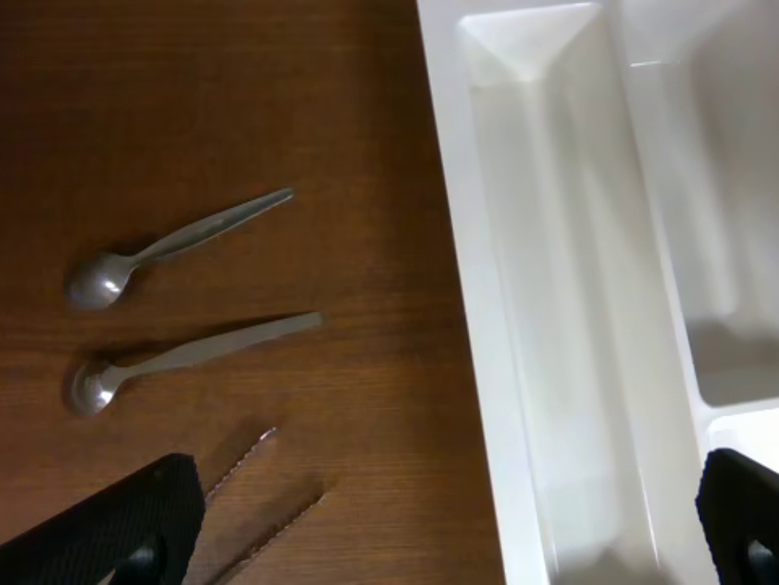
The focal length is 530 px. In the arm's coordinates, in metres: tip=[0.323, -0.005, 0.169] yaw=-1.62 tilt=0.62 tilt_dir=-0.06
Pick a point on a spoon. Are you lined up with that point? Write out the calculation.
Spoon: at (98, 281)
Going straight down, the gripper lands at: (449, 415)
Gap right in the picture ≈ -0.181 m
Gap up in the picture ≈ 0.066 m
Picture right, in the arm's axes = (cos(yaw), sin(yaw)) = (cos(-1.62), sin(-1.62)) = (-0.049, -0.999)
Picture up, in the arm's axes = (-sin(yaw), cos(yaw)) = (0.999, -0.049)
Move = gap right × picture right + gap up × picture up = -0.181 × (-0.049, -0.999) + 0.066 × (0.999, -0.049) = (0.075, 0.178) m
New position = tip + move = (0.323, -0.005) + (0.075, 0.178) = (0.398, 0.173) m
Distance to move = √(0.075² + 0.178²) = 0.193 m
Lined up (within 0.02 m)? 0.193 ≥ 0.02, so no
